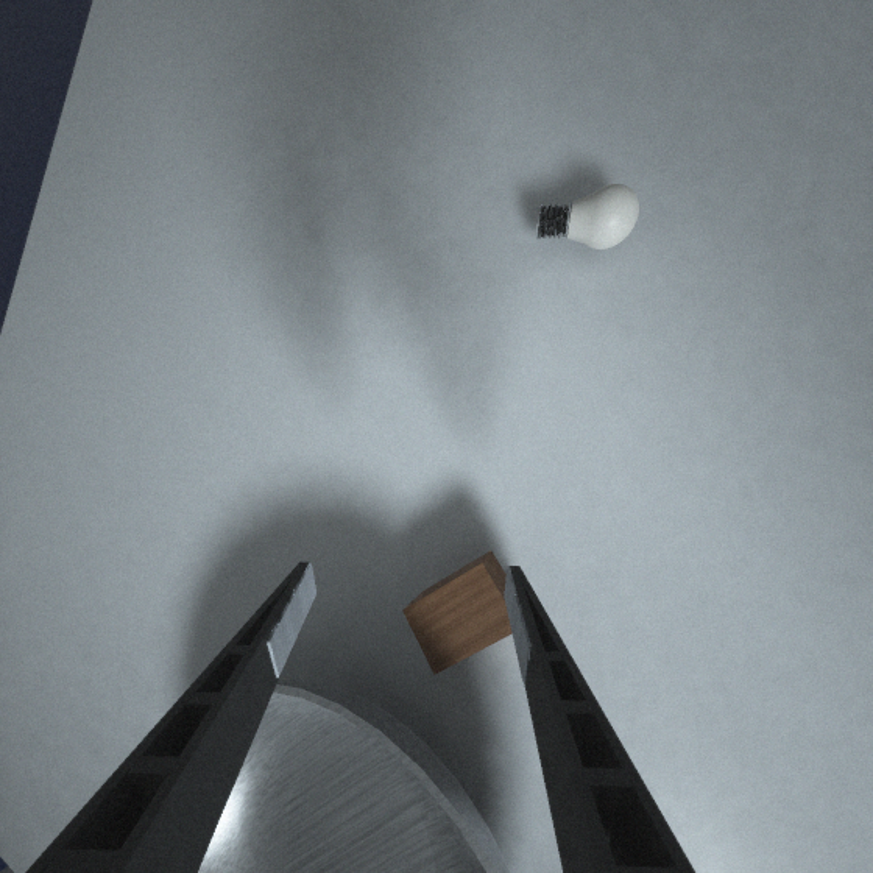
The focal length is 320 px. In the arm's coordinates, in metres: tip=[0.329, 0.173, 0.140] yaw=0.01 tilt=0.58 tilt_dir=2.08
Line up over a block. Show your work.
Block: at (460, 613)
Spot straight below the gripper: (452, 546)
Error right in the image: about 0.010 m
Error up in the image: about -0.020 m
Image right, in the arm's axes = (cos(yaw), sin(yaw)) = (cos(0.01), sin(0.01)) = (1.000, 0.010)
Image up, in the arm's axes = (-sin(yaw), cos(yaw)) = (-0.010, 1.000)
Move = error right * image right + error up * image up = 0.010 * (1.000, 0.010) + (-0.020) * (-0.010, 1.000) = (0.010, -0.020) m
Target = tip + move = (0.329, 0.173) + (0.010, -0.020) = (0.339, 0.153) m
Length of the move = sqrt(0.010^2 + (-0.020)^2) = 0.022 m
Already lined up (within 0.02 m)? 0.022 >= 0.02, so no
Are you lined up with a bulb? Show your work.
Bulb: at (593, 217)
Spot straight below the gripper: (452, 546)
Error right in the image: about 0.066 m
Error up in the image: about 0.142 m
Image right, in the arm's axes = (cos(yaw), sin(yaw)) = (cos(0.01), sin(0.01)) = (1.000, 0.010)
Image up, in the arm's axes = (-sin(yaw), cos(yaw)) = (-0.010, 1.000)
Move = error right * image right + error up * image up = 0.066 * (1.000, 0.010) + 0.142 * (-0.010, 1.000) = (0.065, 0.143) m
Target = tip + move = (0.329, 0.173) + (0.065, 0.143) = (0.394, 0.316) m
Length of the move = sqrt(0.065^2 + 0.143^2) = 0.157 m
Lined up (within 0.02 m)? 0.157 >= 0.02, so no
